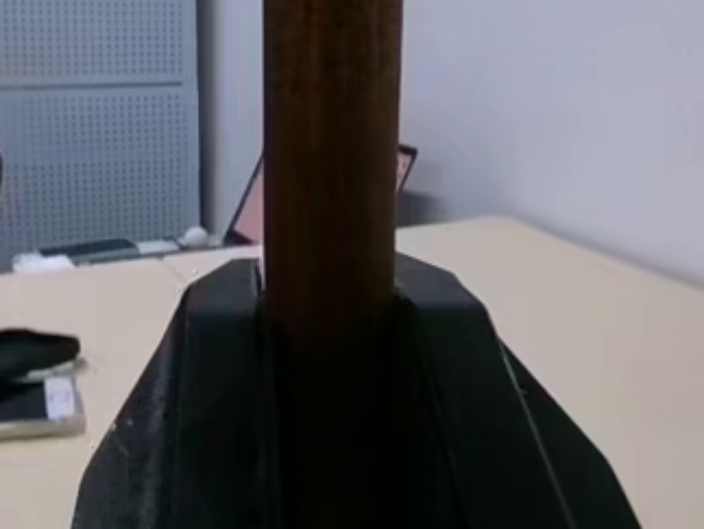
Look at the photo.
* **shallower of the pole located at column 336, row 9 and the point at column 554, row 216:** the pole located at column 336, row 9
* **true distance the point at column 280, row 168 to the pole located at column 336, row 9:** 15 mm
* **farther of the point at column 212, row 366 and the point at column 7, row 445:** the point at column 7, row 445
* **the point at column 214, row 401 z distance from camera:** 68 mm
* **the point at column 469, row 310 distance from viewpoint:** 82 mm
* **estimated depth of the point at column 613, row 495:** 68 mm
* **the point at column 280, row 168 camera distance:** 76 mm
